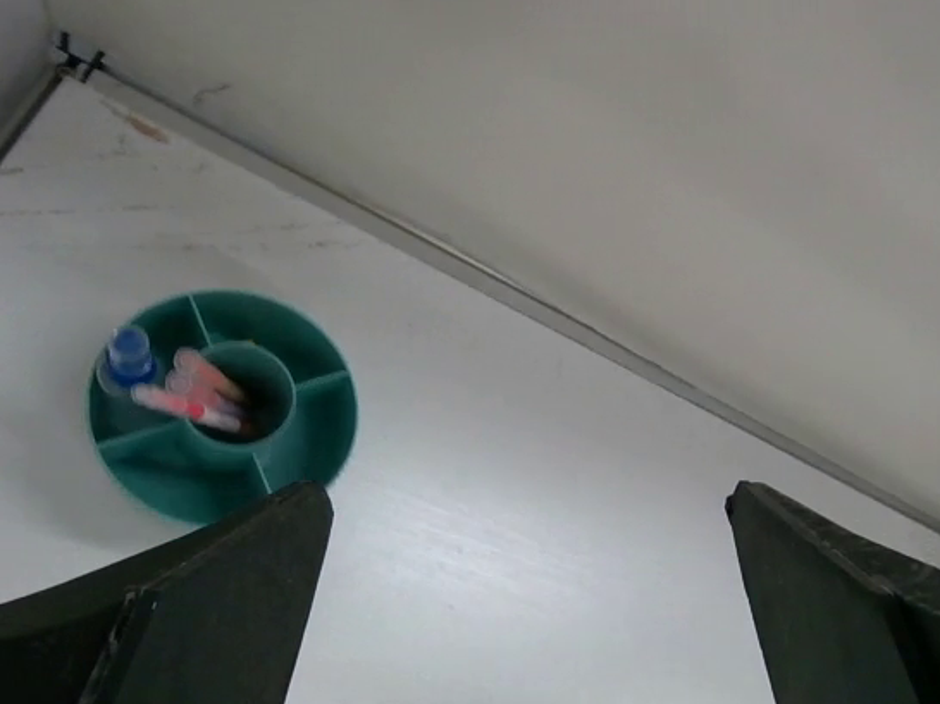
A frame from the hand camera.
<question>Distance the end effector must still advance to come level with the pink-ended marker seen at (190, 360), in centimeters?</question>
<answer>Around 16.8 cm.</answer>
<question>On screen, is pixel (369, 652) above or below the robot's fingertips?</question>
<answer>Below.</answer>
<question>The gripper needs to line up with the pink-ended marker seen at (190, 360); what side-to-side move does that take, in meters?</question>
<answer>Left 0.188 m.</answer>
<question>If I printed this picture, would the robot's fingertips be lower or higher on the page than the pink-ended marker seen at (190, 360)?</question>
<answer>Lower.</answer>
